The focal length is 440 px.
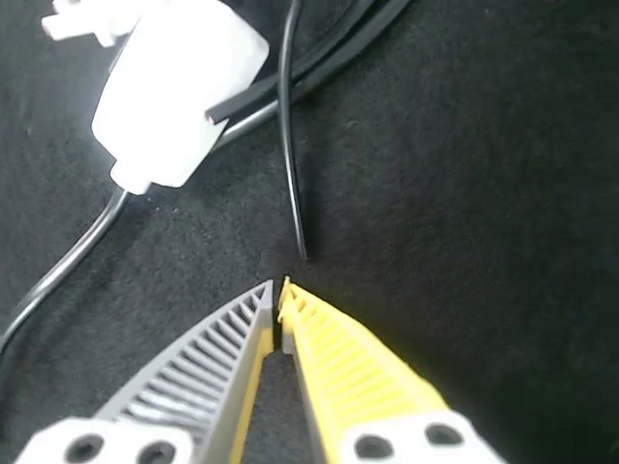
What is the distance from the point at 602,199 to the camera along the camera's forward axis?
0.11 metres

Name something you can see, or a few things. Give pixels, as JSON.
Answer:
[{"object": "thin black cable", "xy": [291, 174]}]

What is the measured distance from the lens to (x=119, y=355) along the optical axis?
5.66 inches

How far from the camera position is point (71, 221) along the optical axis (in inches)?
5.85

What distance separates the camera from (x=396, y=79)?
12.6cm

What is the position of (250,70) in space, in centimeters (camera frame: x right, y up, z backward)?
(-1.6, 4.4, -11.8)

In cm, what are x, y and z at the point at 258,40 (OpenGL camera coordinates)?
(-1.3, 5.1, -11.6)

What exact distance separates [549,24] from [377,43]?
1.80 inches

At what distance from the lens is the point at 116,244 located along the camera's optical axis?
14.4 centimetres

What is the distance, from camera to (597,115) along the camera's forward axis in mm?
114

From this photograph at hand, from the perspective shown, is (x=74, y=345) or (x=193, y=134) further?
(x=74, y=345)

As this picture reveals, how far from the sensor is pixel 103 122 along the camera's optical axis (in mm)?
118

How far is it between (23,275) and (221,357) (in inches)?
3.92

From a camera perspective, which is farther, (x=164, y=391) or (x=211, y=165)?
(x=211, y=165)

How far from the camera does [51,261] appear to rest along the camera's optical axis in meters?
0.15

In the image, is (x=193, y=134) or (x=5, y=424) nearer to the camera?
(x=193, y=134)

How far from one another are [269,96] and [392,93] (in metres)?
0.04

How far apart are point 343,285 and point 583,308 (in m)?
0.06
